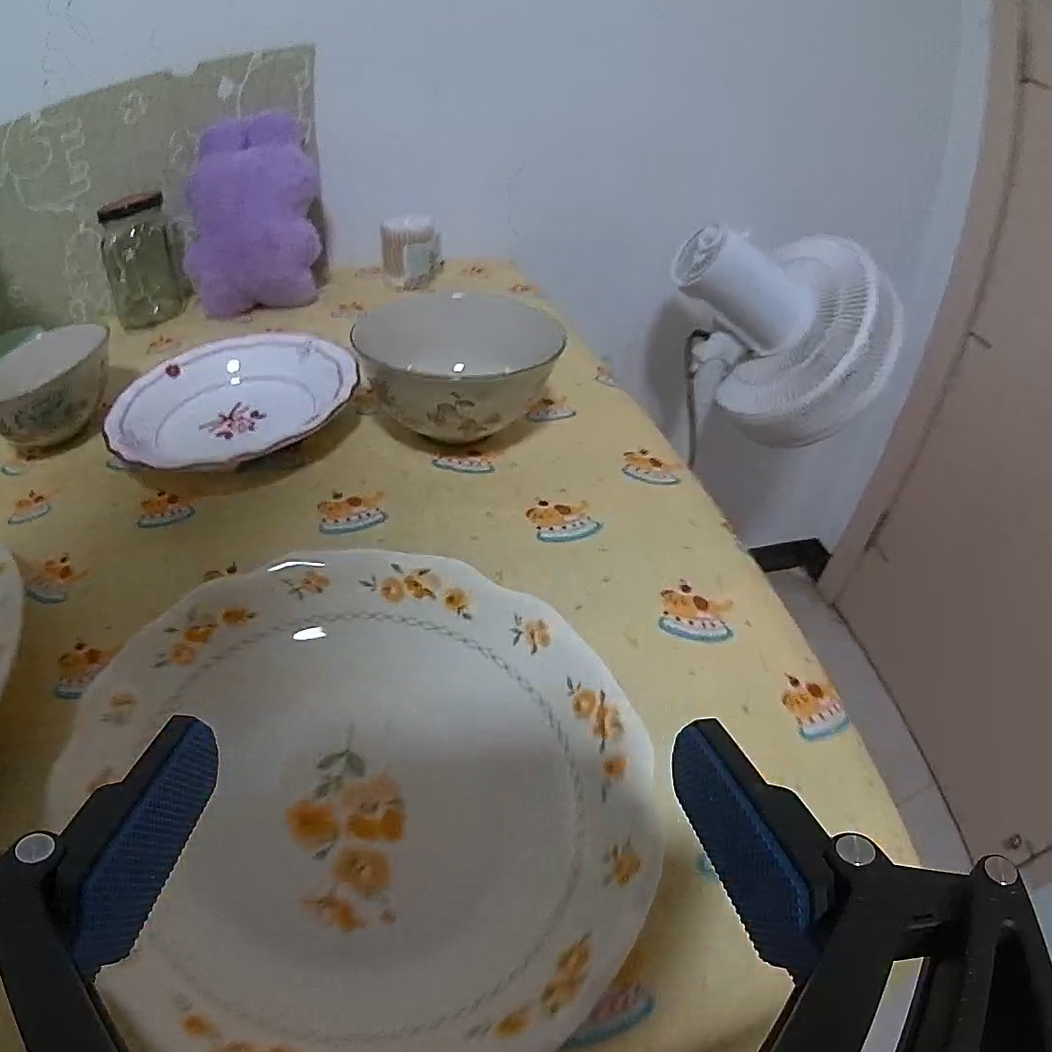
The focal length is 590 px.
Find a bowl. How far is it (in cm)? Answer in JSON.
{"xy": [450, 341], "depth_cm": 37.7}
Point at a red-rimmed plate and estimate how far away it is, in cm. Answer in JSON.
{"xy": [226, 402], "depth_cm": 40.2}
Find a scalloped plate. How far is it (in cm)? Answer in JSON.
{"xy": [412, 882], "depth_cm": 18.1}
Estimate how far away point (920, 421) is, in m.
0.832
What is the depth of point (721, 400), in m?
0.644
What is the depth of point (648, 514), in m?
0.320
